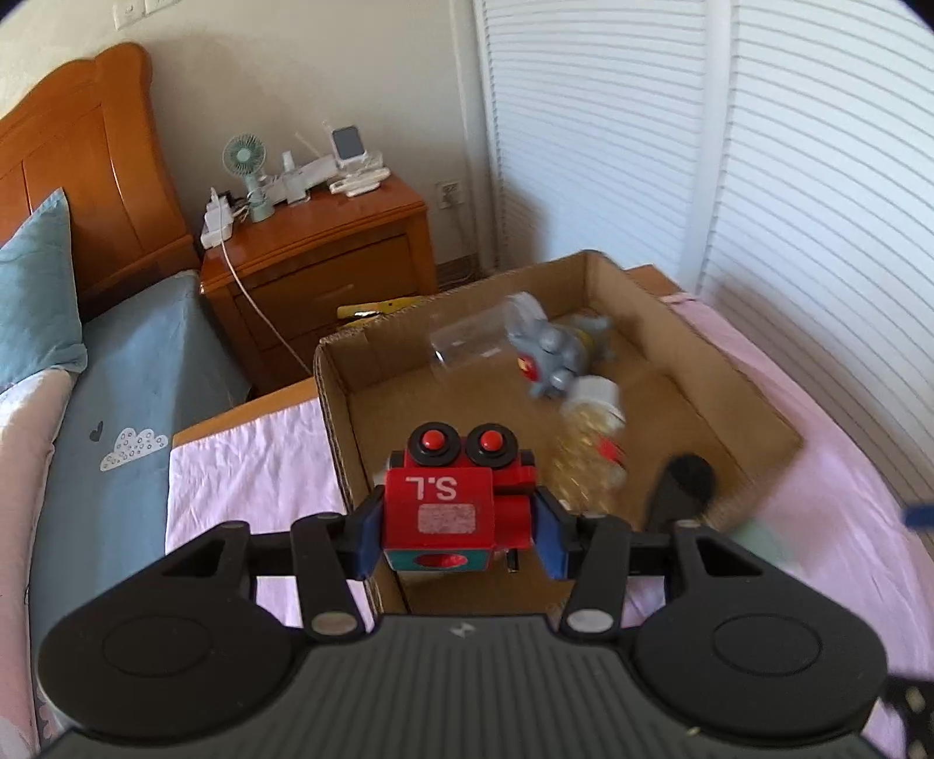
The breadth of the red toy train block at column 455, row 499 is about 4.6 cm.
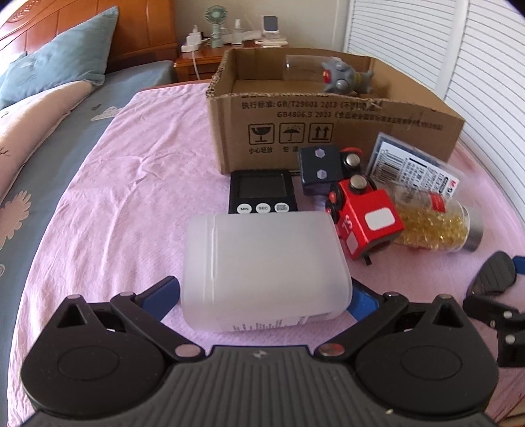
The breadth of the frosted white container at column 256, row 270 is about 7.9 cm.
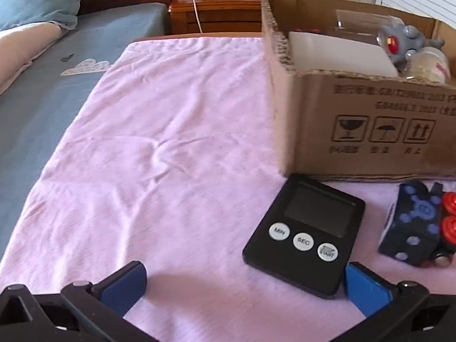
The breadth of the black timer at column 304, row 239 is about 5.1 cm.
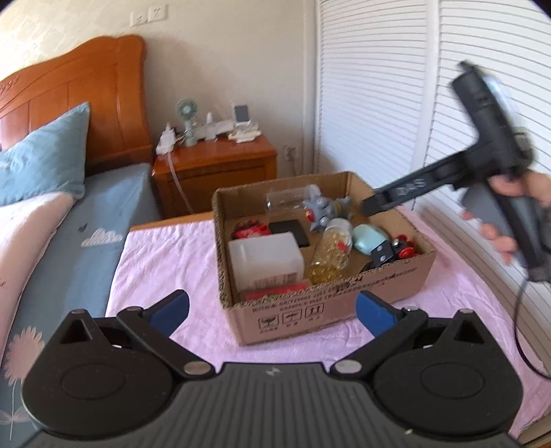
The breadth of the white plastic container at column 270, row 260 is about 8.3 cm.
